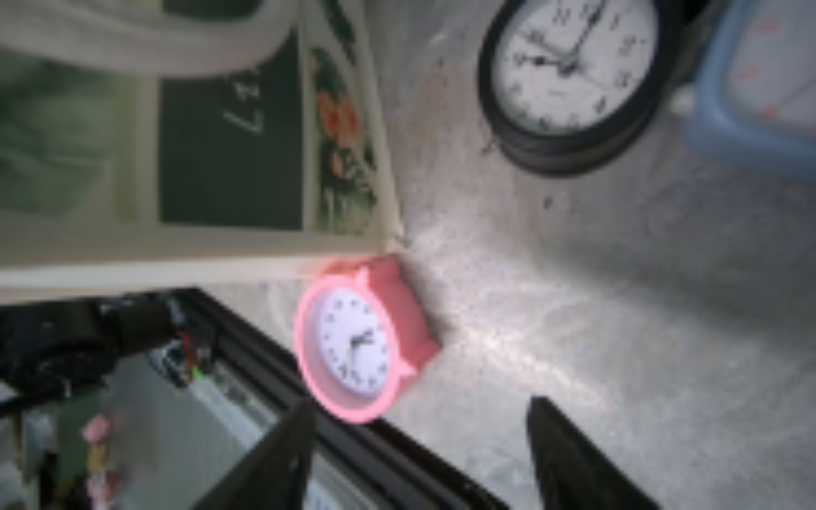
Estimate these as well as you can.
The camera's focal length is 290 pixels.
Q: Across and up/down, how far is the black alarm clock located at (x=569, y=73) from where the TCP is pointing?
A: right: 7.3cm and up: 9.8cm
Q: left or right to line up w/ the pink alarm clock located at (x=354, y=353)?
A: left
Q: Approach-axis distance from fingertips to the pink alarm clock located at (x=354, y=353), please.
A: 10.7cm
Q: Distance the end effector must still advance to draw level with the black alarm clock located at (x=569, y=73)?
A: 9.9cm
